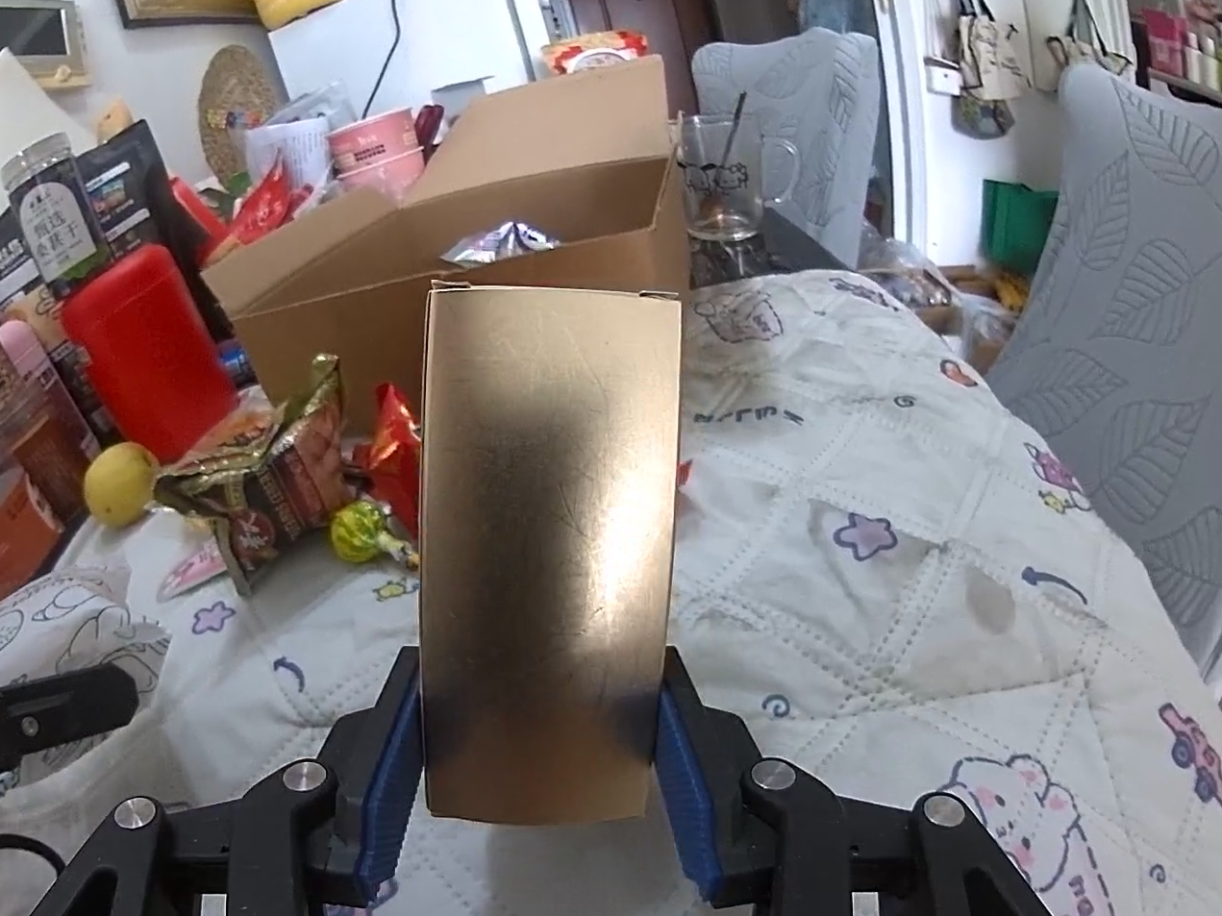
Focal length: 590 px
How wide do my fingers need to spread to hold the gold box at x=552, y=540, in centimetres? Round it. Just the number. 4
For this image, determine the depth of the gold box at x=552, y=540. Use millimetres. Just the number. 98
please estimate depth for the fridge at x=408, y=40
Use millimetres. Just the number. 805
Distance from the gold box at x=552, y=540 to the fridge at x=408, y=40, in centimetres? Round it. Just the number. 112
